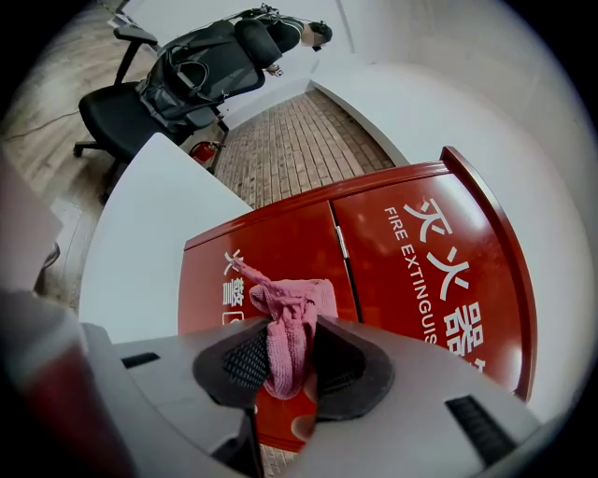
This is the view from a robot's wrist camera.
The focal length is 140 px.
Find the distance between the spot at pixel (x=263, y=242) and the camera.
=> Around 7.0 in.
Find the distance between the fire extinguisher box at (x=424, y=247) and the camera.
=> Around 4.3 in.
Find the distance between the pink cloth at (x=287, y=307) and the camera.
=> Around 3.6 in.
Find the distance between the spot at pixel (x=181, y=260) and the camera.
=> Around 10.0 in.
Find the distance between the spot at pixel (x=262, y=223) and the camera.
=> Around 7.5 in.
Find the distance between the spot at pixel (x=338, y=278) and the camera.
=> Around 5.2 in.
